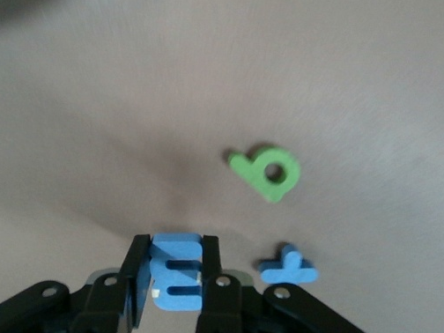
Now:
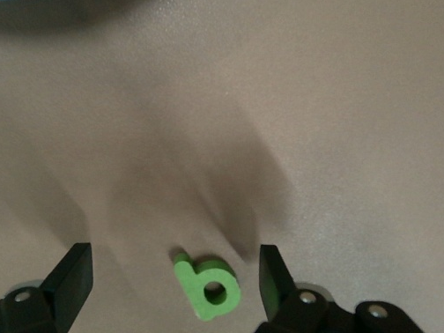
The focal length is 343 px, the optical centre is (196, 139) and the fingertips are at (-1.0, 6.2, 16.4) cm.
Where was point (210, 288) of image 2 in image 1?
[270, 172]
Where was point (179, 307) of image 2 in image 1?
[248, 198]
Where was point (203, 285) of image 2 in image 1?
[262, 171]
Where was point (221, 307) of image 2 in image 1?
[286, 183]
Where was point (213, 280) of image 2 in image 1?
[269, 162]
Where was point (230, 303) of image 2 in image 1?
[292, 176]
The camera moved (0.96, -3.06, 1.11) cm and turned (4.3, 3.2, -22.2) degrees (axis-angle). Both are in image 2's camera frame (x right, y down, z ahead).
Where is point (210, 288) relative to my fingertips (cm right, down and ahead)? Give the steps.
In image 1: (270, 172)
Lens distortion: small
Without the rotation = (270, 172) rotated by (-4.3, -3.2, 22.2) degrees = (229, 219)
Shift in y = 219 - 288 = -69 px
Pixels from centre = 219 - 139 = 80 px
Depth = (focal length · move down - pixels from centre · move ahead) / shift = (343 · (-3.06) - 80 · 1.11) / (-69) = (-1049.58 - 88.8) / (-69) = -1138.38 / (-69) = 16.5 cm
Right of the camera = (x - centre x) · depth / focal length = (210 - 196) · 16.5 / 343 = 0.7 cm
Down from the camera = (y - centre y) · depth / focal length = (288 - 139) · 16.5 / 343 = 7.2 cm
From the fingertips = (right, down, depth) - fingertips = (0.7, 7.2, 16.5) - (-1.0, 6.2, 16.4) = (1.7, 1.0, 0.1) cm
Is that point where the fingertips would close? maybe
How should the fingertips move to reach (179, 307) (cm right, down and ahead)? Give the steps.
In image 1: (248, 198)
Lens distortion: small
Without the rotation = (248, 198) rotated by (-4.3, -3.2, 22.2) degrees = (198, 236)
Shift in y = 236 - 307 = -71 px
Pixels from centre = 236 - 139 = 97 px
Depth = (focal length · move down - pixels from centre · move ahead) / shift = (343 · (-3.06) - 97 · 1.11) / (-71) = (-1049.58 - 107.67) / (-71) = -1157.25 / (-71) = 16.3 cm
Right of the camera = (x - centre x) · depth / focal length = (179 - 196) · 16.3 / 343 = -0.8 cm
Down from the camera = (y - centre y) · depth / focal length = (307 - 139) · 16.3 / 343 = 8.0 cm
From the fingertips = (right, down, depth) - fingertips = (-0.8, 8.0, 16.3) - (-1.0, 6.2, 16.4) = (0.2, 1.8, -0.1) cm
Is that point where the fingertips would close? maybe
